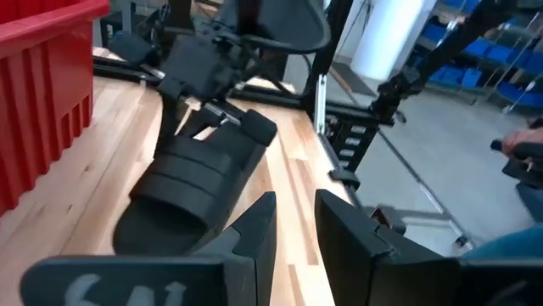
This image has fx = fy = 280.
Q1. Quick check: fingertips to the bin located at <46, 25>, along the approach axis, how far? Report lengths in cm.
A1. The forward offset of the bin located at <46, 25> from the gripper's fingertips along the gripper's axis is 20.2 cm.

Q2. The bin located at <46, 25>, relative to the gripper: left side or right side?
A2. The lateral correction needed for the bin located at <46, 25> is to the left.

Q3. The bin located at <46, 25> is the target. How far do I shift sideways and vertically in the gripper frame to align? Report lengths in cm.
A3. The in-plane displacement from the gripper axis to the bin located at <46, 25> amounts to 23.7 cm to the left and 8.4 cm up.

